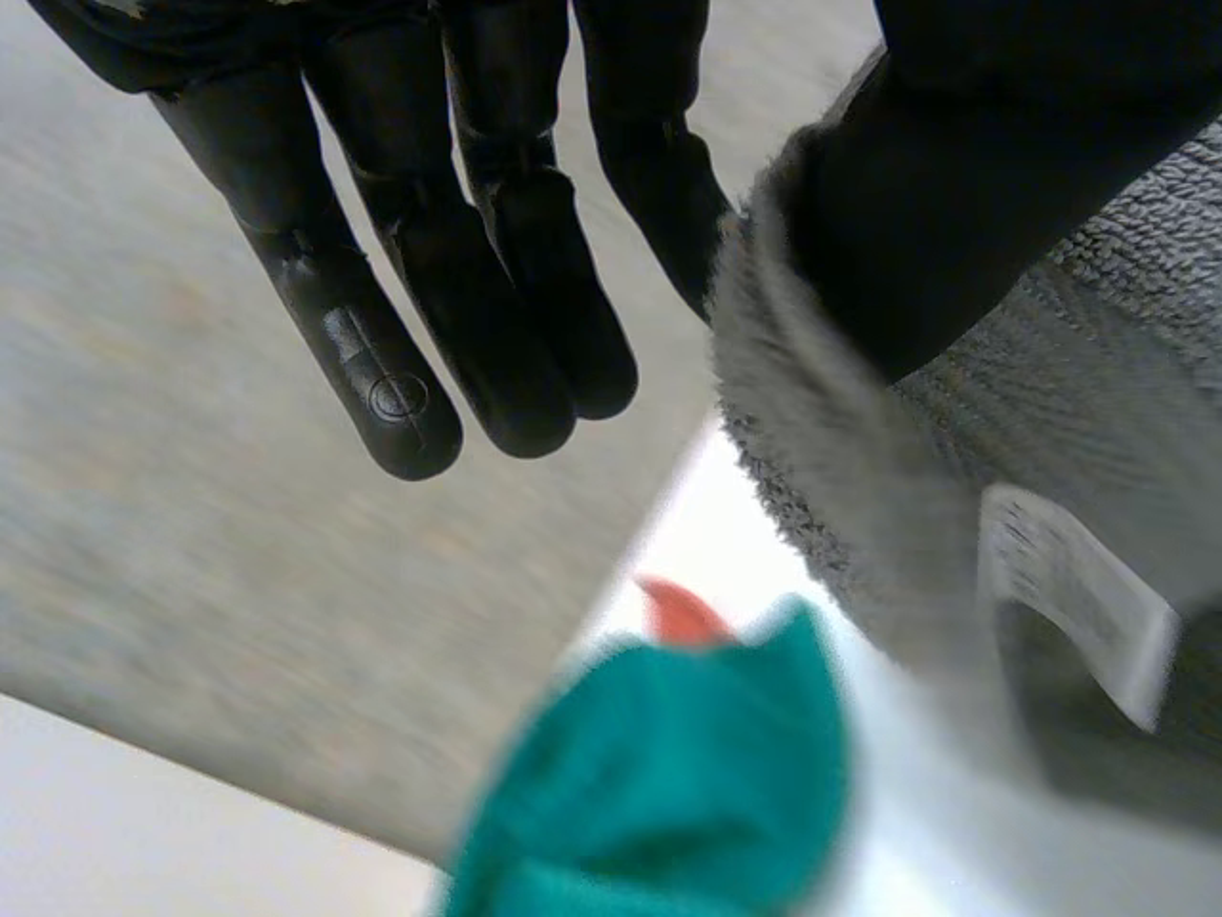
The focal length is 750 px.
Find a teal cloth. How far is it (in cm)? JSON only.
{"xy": [676, 788], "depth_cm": 29.1}
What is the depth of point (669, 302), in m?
0.651
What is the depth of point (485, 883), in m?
0.323
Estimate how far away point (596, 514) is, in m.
0.661
